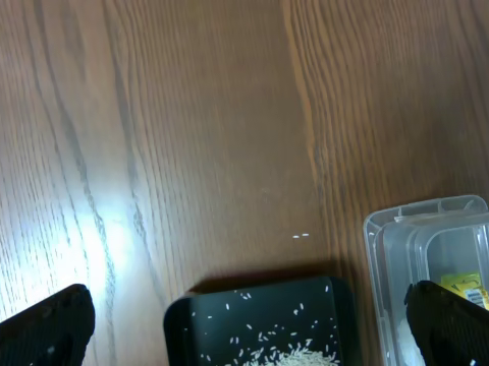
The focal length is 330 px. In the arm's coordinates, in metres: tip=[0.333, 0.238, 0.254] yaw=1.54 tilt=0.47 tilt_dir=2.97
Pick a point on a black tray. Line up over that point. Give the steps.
Black tray: pixel (264, 305)
Where the gripper would land: (228, 217)
Error right in the picture ~ 0.040 m
Error up in the picture ~ -0.096 m
Picture right, in the arm's axes = (cos(yaw), sin(yaw)) = (cos(1.54), sin(1.54)) = (0.031, 1.000)
Picture up, in the arm's axes = (-sin(yaw), cos(yaw)) = (-1.000, 0.031)
Move = error right * picture right + error up * picture up = 0.040 * (0.031, 1.000) + (-0.096) * (-1.000, 0.031) = (0.097, 0.037) m
New position = tip + move = (0.333, 0.238) + (0.097, 0.037) = (0.430, 0.275) m
Distance to move = sqrt(0.097**2 + 0.037**2) = 0.104 m
Lined up already (within 0.02 m)? 0.104 >= 0.02, so no
